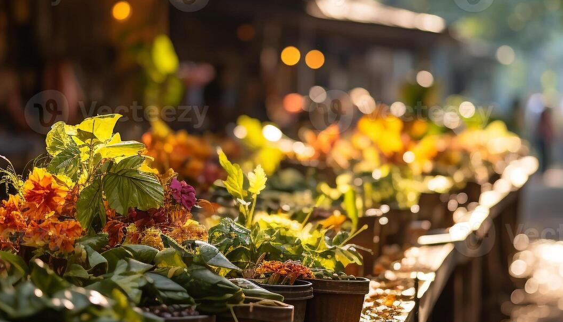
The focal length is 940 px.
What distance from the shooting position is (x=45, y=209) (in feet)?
7.89

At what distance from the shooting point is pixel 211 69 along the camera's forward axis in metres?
13.8

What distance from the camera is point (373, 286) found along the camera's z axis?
350 centimetres

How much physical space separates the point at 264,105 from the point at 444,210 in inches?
366

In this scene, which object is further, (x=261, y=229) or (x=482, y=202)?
(x=482, y=202)

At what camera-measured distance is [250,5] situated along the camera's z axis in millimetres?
13663

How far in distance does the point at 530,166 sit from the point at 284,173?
21.2 feet

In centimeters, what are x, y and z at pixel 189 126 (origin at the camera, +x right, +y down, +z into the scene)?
(-108, -40, 1107)

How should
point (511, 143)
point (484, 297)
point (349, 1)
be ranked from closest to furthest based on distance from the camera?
point (484, 297), point (511, 143), point (349, 1)

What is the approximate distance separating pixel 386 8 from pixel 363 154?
482 inches

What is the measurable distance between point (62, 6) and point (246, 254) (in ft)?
24.1

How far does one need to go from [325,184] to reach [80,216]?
2.20m

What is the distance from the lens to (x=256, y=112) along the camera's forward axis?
565 inches

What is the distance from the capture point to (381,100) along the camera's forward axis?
22.1 meters

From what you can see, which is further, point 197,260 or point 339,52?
point 339,52

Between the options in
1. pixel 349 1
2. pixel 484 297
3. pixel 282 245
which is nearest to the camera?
pixel 282 245

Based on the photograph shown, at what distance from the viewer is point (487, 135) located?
9927 mm

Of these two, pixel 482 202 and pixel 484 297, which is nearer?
pixel 482 202

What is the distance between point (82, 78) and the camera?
972 cm

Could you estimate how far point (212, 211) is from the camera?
3.65 metres

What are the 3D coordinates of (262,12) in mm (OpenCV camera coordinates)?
(-279, -2178, 13797)

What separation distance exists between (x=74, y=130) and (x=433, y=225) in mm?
3064

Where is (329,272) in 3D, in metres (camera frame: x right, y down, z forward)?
(0.14, 0.33, 2.79)
